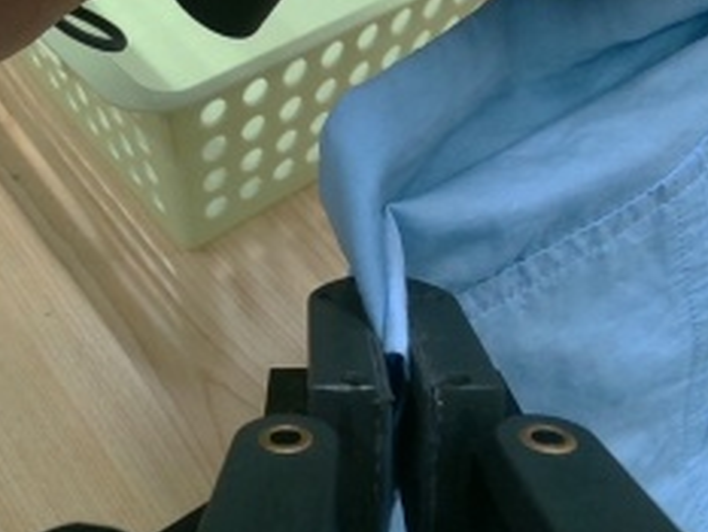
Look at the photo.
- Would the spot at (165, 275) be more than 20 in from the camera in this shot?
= no
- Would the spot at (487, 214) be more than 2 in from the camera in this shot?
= yes
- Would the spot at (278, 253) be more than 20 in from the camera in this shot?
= no
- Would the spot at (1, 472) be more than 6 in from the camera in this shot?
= yes
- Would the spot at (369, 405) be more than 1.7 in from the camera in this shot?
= yes
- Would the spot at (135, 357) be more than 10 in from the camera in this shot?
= no
